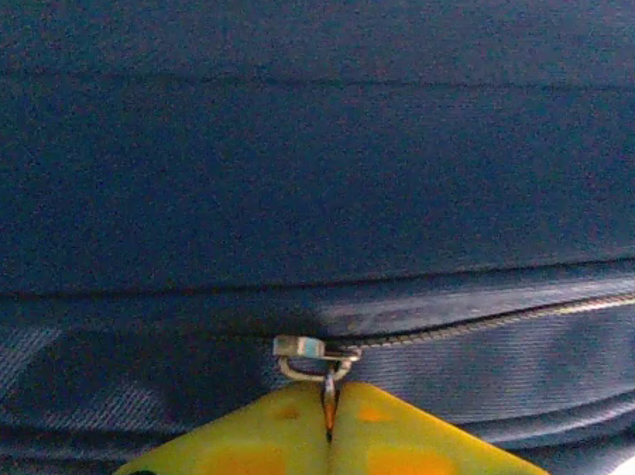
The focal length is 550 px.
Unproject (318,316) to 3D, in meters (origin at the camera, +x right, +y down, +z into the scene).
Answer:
(0.000, 0.012, 0.084)

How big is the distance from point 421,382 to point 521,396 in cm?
2.1

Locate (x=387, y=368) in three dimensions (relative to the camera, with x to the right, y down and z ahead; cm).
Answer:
(1.3, 2.4, 10.0)

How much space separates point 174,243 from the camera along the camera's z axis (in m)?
0.079

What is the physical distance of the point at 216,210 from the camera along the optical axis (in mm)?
80

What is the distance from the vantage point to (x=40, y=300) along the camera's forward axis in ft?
0.256

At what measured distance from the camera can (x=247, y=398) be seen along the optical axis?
9.2 cm

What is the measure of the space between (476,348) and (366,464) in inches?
1.64

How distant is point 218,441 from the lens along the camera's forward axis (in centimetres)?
7.3

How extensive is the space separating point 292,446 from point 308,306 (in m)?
0.020

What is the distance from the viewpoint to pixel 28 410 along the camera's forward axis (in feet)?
0.276

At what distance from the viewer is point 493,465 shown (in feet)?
0.218

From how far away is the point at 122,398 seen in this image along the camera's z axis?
0.284 feet

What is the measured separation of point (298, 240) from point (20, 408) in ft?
0.161

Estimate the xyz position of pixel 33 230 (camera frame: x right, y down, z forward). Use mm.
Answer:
(-40, -1, 77)

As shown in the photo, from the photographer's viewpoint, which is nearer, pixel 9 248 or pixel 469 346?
pixel 9 248

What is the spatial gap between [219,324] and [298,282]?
0.52 inches

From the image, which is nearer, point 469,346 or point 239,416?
point 239,416

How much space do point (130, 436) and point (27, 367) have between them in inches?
0.77

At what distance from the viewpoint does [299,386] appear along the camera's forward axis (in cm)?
8.9
